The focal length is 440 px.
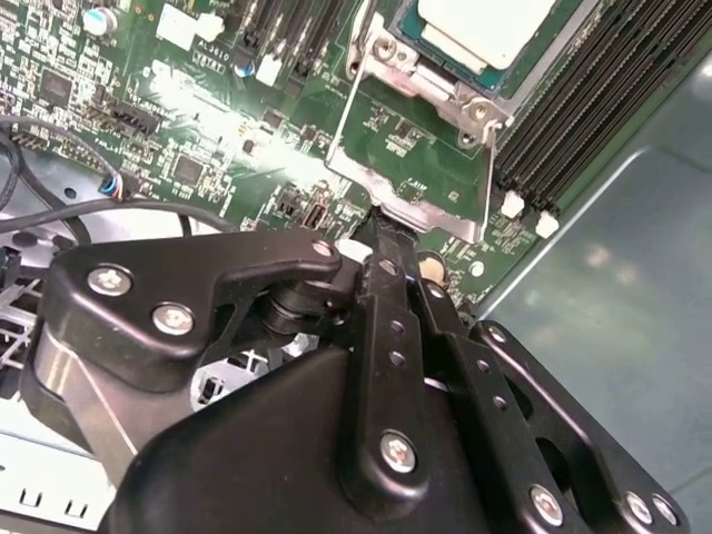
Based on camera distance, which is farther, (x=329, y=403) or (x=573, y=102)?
(x=573, y=102)

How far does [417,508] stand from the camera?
6.3 cm

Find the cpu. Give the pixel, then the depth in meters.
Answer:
(483, 29), 0.161 meters

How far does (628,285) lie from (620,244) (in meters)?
0.023

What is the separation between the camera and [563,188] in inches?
7.91

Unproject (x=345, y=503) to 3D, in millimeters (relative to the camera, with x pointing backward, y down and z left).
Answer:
(-59, 32, 1)

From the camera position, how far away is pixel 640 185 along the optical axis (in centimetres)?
18.1

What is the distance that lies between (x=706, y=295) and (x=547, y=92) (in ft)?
0.367

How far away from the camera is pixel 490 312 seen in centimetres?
23.4

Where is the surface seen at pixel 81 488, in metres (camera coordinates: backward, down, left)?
(-0.188, 0.097, 0.117)

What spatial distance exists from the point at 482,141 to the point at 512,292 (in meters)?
0.080

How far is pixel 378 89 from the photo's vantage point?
0.179 m

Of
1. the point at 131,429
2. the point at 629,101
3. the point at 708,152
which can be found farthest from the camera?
the point at 629,101

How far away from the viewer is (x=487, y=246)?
221 millimetres

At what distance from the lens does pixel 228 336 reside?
9.6 centimetres

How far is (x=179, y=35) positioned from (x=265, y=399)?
15.6 centimetres

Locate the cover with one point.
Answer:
(429, 207)

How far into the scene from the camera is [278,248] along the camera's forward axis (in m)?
0.104

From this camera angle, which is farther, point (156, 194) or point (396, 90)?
point (156, 194)
